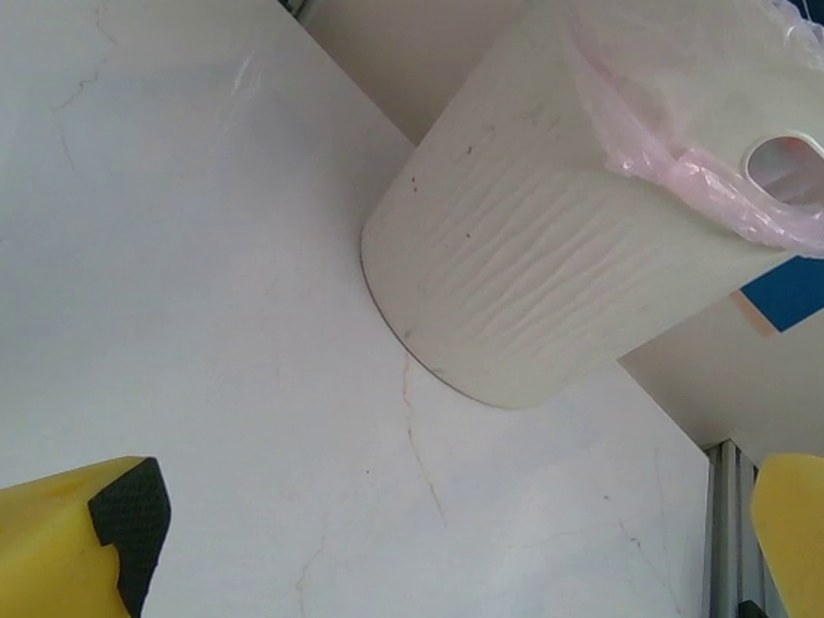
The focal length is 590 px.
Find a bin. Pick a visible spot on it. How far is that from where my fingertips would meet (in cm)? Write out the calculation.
Where the fingertips would meet: at (458, 485), depth ≈ 9.4 cm
Bin: at (568, 237), depth ≈ 33.9 cm
Forward = object depth - fingertip depth = 33.9 - 9.4 = 24.5 cm
Right of the fingertips ≈ 6.7 cm
Down from the fingertips ≈ -5.1 cm
Total distance = √(forward² + right² + down²) = √(24.5² + 6.7² + (-5.1)²) = 25.9 cm
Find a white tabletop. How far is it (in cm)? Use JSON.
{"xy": [192, 282], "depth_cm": 34.6}
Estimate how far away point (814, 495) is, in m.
0.079
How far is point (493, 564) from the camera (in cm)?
35.4
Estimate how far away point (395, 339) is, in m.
0.425
